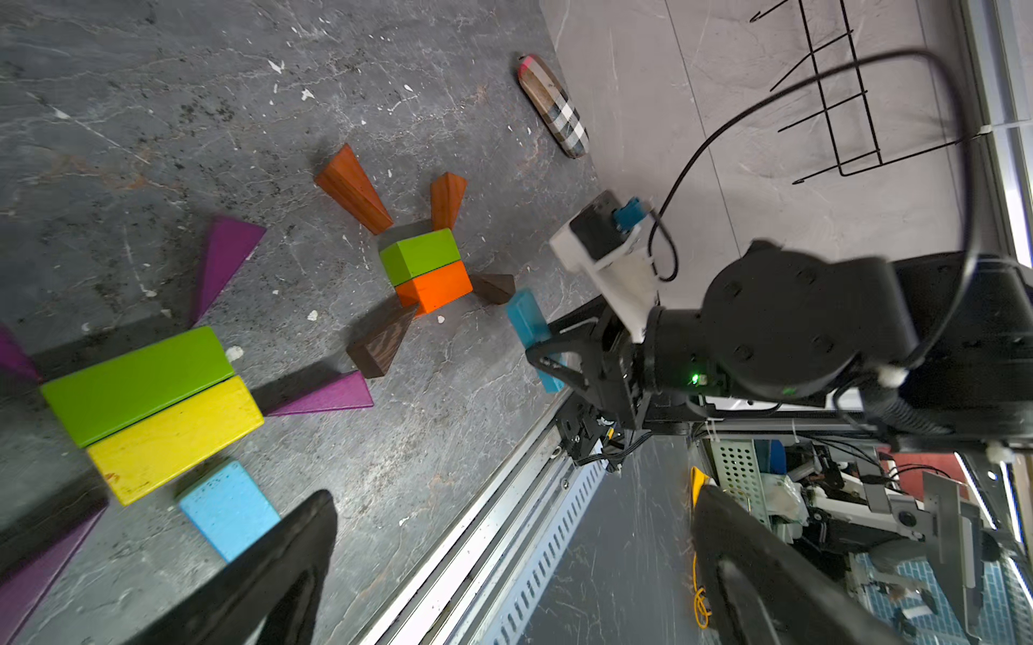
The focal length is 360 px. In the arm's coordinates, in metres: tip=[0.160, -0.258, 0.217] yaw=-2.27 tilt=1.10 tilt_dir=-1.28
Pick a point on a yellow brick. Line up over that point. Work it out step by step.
Yellow brick: pixel (173, 438)
Going straight down, the gripper lands at: (275, 482)
Gap right in the picture: about -0.057 m
Gap up in the picture: about 0.021 m
Picture right, in the arm's axes = (cos(yaw), sin(yaw)) = (cos(-2.27), sin(-2.27)) = (-0.644, -0.765)
Picture up, in the arm's axes = (-sin(yaw), cos(yaw)) = (0.765, -0.644)
Move = gap right * picture right + gap up * picture up = -0.057 * (-0.644, -0.765) + 0.021 * (0.765, -0.644) = (0.053, 0.030) m
New position = tip + move = (0.160, -0.258) + (0.053, 0.030) = (0.213, -0.228) m
Length of the move = sqrt(0.053^2 + 0.030^2) = 0.061 m
Lined up before the move (within 0.02 m)? 0.061 >= 0.02, so no
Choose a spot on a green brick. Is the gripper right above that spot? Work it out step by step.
Green brick: pixel (136, 385)
Going straight down, the gripper lands at: (275, 482)
Gap right in the picture: about -0.075 m
Gap up in the picture: about 0.043 m
Picture right, in the arm's axes = (cos(yaw), sin(yaw)) = (cos(-2.27), sin(-2.27)) = (-0.644, -0.765)
Picture up, in the arm's axes = (-sin(yaw), cos(yaw)) = (0.765, -0.644)
Move = gap right * picture right + gap up * picture up = -0.075 * (-0.644, -0.765) + 0.043 * (0.765, -0.644) = (0.081, 0.030) m
New position = tip + move = (0.160, -0.258) + (0.081, 0.030) = (0.241, -0.228) m
Length of the move = sqrt(0.081^2 + 0.030^2) = 0.086 m
Lined up (within 0.02 m)? 0.086 >= 0.02, so no
